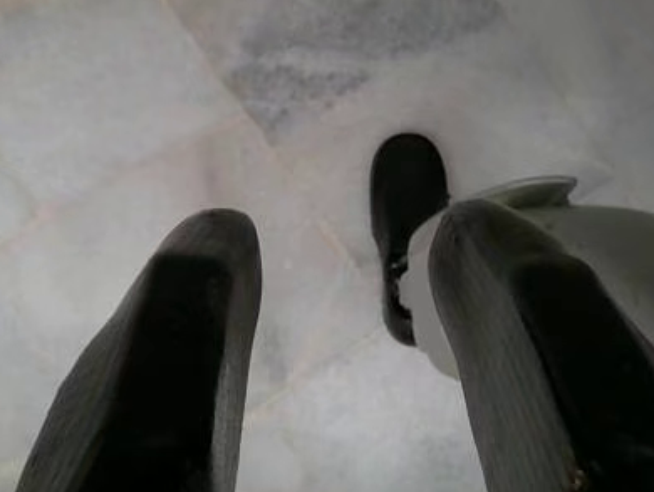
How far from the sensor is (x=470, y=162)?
2.150 feet

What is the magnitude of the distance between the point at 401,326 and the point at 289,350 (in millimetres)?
116

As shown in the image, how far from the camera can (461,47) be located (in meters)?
0.639

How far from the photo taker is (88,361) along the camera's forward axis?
76 mm

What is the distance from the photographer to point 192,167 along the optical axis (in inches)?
26.47

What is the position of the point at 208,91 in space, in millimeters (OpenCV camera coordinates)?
(-117, -152, 659)

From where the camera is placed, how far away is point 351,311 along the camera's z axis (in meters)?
0.685

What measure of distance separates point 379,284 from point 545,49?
0.898 feet

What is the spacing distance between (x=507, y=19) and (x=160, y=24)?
0.335 meters

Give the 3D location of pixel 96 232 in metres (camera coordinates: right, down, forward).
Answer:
(-0.236, -0.014, 0.689)

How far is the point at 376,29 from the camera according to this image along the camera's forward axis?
64.1 cm

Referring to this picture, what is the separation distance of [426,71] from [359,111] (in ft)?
0.243

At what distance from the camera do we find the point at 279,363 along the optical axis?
69.9 centimetres

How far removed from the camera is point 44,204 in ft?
2.258

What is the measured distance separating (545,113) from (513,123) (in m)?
0.031

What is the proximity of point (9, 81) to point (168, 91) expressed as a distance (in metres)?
0.168

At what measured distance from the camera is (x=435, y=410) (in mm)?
695

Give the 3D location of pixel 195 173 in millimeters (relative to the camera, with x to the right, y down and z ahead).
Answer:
(-132, -72, 673)
